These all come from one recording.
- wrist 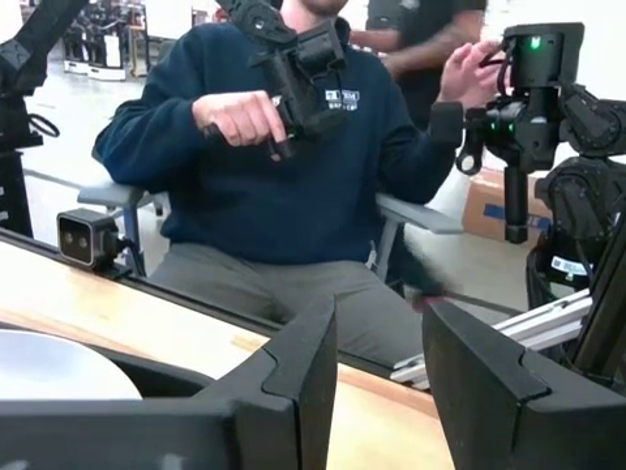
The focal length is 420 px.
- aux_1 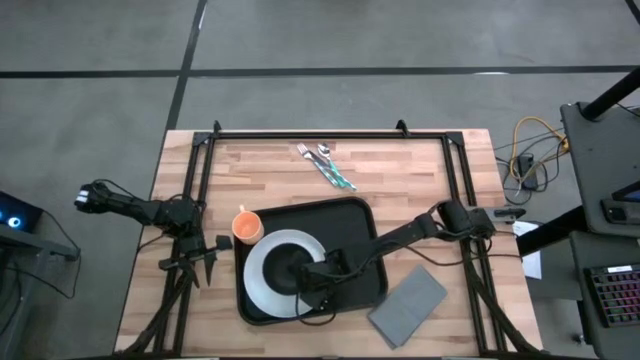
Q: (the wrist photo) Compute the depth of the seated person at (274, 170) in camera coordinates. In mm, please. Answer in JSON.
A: {"answer_mm": 790}
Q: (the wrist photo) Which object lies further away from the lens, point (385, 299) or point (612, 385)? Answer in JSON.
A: {"answer": "point (385, 299)"}
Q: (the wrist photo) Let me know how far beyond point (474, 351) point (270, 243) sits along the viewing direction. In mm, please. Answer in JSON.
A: {"answer_mm": 760}
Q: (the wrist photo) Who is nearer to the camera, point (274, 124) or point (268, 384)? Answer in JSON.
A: {"answer": "point (268, 384)"}
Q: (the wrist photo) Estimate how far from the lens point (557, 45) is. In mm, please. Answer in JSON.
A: {"answer_mm": 402}
